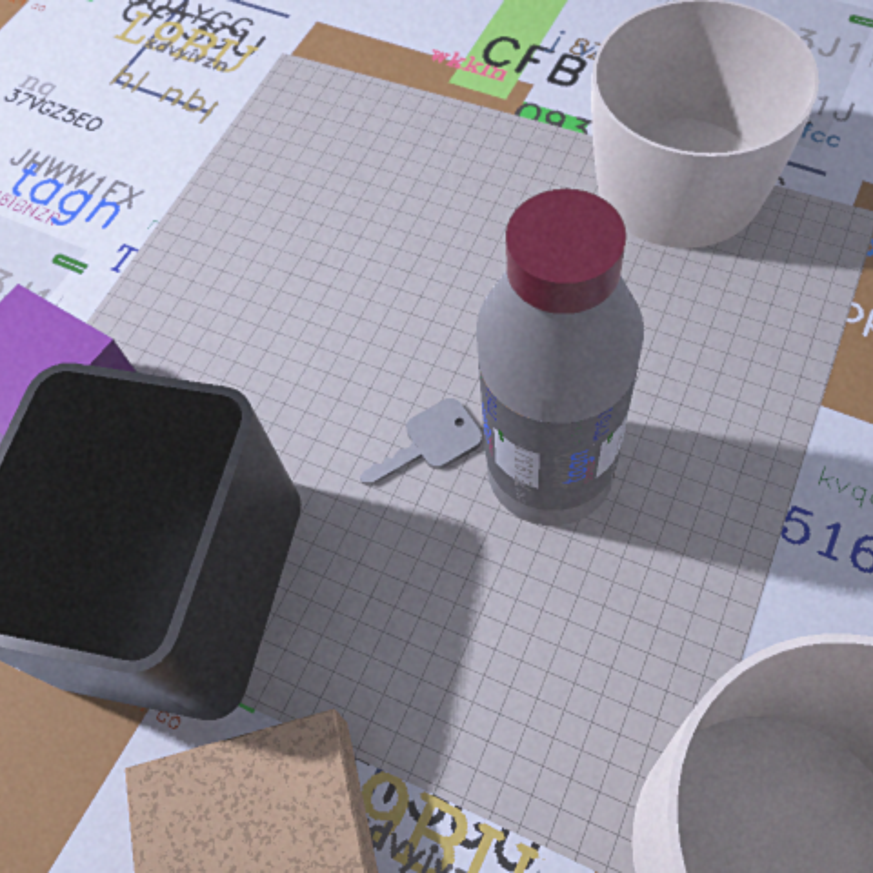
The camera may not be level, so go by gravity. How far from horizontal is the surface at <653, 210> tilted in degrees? approx. 83 deg
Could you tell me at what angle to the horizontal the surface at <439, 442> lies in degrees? approx. 0 deg
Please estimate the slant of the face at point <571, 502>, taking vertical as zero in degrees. approx. 0 deg
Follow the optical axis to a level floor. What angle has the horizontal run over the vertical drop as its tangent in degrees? approx. 28 deg
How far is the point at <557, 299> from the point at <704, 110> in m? approx. 0.235 meters
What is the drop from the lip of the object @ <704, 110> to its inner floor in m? approx. 0.057 meters
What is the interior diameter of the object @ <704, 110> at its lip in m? approx. 0.083 meters
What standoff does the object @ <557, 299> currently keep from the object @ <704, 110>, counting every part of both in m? approx. 0.085 meters
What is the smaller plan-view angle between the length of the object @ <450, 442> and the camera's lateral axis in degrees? approx. 31 deg
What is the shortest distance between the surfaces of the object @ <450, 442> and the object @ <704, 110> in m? approx. 0.109 meters
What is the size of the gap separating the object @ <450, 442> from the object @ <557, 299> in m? approx. 0.004 meters
